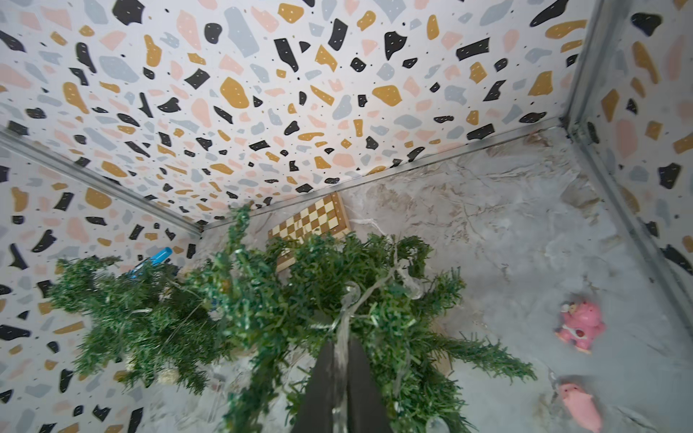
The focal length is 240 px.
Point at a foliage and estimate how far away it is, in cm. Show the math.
Pixel: (152, 325)
Edge pixels: (133, 384), (147, 260)
Span in pixels = sqrt((147 - 133)^2 + (384 - 260)^2) = 125 px
Real span: about 21.3 cm
Distance = focal length * real span / span in pixels = 240 * 21.3 / 125 = 40.9 cm
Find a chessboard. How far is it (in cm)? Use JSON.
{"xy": [321, 220], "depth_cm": 64.5}
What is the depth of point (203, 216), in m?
0.933
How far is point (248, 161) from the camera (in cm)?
68.2
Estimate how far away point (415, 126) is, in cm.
56.6
